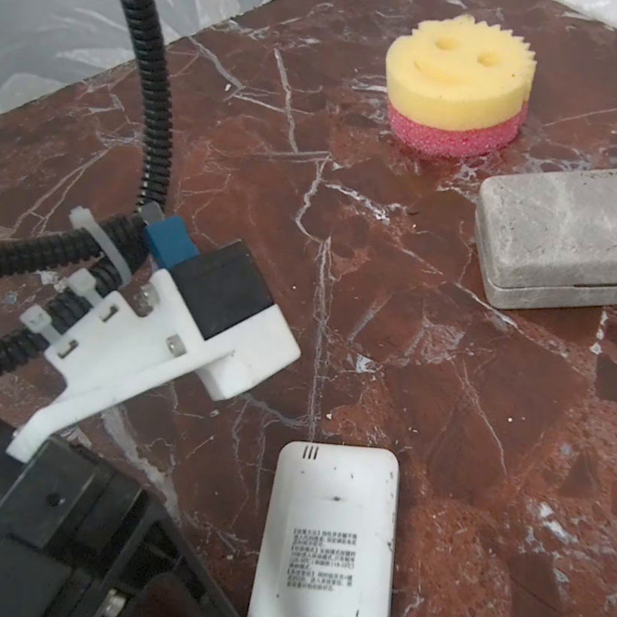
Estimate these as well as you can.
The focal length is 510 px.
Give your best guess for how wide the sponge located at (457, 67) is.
Approximately 9.3 cm
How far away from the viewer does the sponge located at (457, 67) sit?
Approximately 34.1 cm
